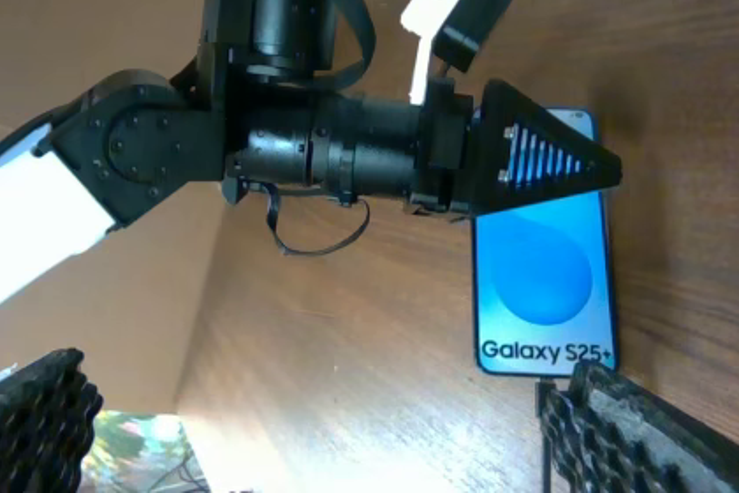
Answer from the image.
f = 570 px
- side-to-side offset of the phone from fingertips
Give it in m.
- right: 0.116 m
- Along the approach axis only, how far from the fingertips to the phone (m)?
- 0.202 m
